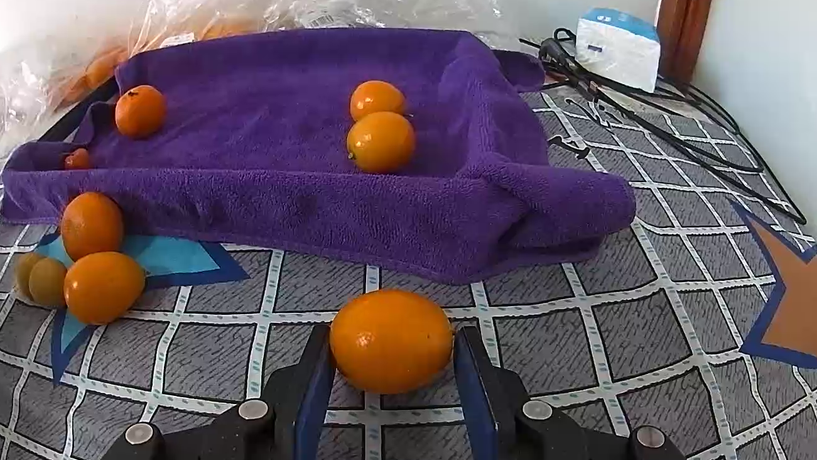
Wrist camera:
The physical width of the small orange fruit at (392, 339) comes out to 0.035 m.
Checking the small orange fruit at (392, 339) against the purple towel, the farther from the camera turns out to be the purple towel.
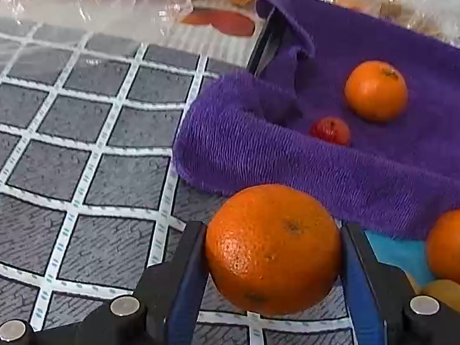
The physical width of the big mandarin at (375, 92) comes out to 0.042 m.
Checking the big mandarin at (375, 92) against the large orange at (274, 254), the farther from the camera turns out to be the big mandarin.
